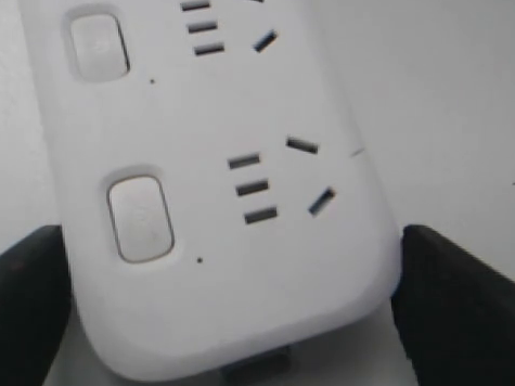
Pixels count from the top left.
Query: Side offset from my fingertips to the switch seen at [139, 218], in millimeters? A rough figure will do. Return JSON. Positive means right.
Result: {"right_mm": -19}
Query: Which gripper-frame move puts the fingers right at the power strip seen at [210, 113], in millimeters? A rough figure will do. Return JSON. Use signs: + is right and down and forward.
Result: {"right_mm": -6, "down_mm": -40, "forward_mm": 2}
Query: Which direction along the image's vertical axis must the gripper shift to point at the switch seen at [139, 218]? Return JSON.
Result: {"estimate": "up"}
